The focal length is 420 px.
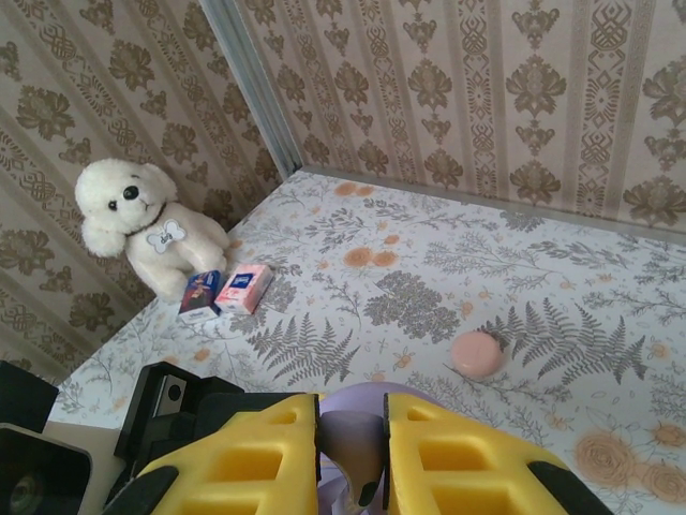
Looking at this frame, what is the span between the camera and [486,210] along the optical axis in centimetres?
59.4

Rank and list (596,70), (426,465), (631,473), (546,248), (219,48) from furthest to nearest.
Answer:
(219,48) → (546,248) → (596,70) → (631,473) → (426,465)

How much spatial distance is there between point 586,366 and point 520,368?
60 mm

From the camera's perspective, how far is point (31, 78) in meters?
0.54

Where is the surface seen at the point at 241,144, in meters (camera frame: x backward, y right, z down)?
(-0.808, -0.202, -0.218)

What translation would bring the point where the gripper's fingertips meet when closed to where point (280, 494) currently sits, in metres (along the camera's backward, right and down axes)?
(0.036, -0.010, -0.003)

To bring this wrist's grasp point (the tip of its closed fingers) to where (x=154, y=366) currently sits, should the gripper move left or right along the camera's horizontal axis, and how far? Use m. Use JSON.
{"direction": "left", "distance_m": 0.075}

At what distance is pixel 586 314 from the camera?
0.43 m

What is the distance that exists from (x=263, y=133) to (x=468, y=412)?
0.65 metres

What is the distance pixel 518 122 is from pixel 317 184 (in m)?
0.37

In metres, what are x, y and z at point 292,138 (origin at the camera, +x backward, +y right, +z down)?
(-0.857, -0.111, -0.242)

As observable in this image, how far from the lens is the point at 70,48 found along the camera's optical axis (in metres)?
0.57

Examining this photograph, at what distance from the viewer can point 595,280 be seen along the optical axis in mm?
461

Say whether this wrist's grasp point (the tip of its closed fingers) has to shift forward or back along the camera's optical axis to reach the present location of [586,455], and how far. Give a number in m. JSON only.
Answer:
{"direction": "forward", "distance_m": 0.252}

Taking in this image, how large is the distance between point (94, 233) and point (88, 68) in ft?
0.77

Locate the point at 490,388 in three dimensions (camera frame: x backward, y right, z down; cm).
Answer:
(-41.0, 14.2, 13.0)

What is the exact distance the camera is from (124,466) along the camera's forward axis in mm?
137

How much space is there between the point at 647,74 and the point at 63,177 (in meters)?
0.73

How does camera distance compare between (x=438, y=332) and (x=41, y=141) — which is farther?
(x=41, y=141)

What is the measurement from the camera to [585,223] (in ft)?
1.73

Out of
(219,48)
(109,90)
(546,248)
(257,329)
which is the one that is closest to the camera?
(546,248)

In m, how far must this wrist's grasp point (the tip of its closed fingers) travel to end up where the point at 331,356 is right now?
0.41

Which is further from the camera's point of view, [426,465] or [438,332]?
[438,332]

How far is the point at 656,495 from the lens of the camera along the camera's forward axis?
0.31m

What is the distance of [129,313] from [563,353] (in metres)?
0.67

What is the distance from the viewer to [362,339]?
0.50 meters

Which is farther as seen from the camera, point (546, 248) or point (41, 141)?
point (41, 141)
